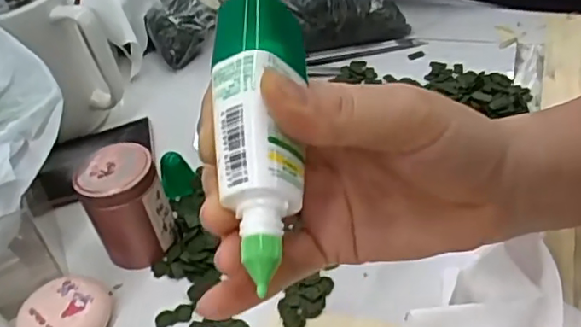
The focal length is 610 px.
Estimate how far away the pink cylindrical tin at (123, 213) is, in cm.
36.7
